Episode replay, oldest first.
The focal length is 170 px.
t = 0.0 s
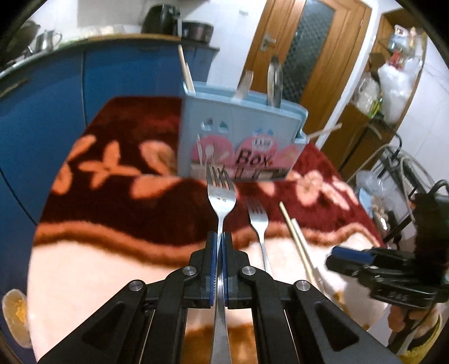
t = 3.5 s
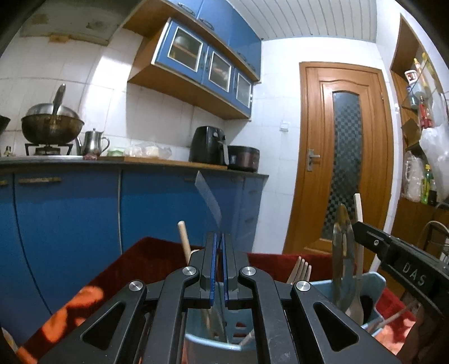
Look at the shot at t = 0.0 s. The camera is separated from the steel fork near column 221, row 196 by 0.135 m.
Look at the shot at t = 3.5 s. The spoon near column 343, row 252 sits 0.114 m from the camera.
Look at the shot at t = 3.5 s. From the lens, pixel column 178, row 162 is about 0.683 m away.
